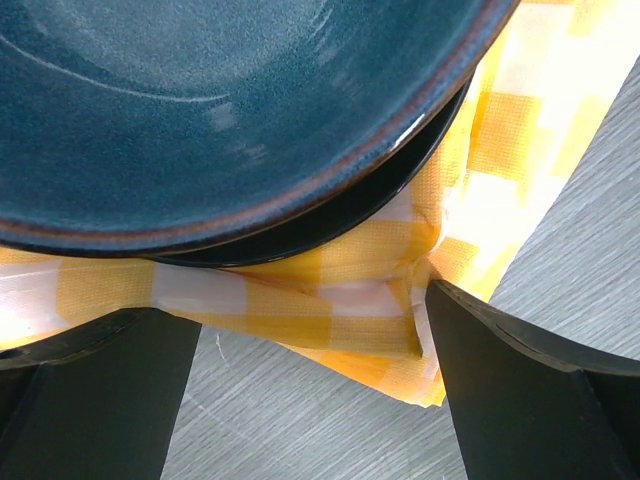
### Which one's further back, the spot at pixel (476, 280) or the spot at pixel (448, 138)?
the spot at pixel (476, 280)

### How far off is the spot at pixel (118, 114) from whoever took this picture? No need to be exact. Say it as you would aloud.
eleven centimetres

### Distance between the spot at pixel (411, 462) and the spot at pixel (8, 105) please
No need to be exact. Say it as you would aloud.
twenty-one centimetres

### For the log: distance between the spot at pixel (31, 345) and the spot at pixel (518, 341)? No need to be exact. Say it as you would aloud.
ten centimetres

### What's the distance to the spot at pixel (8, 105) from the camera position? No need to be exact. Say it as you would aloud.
ten centimetres

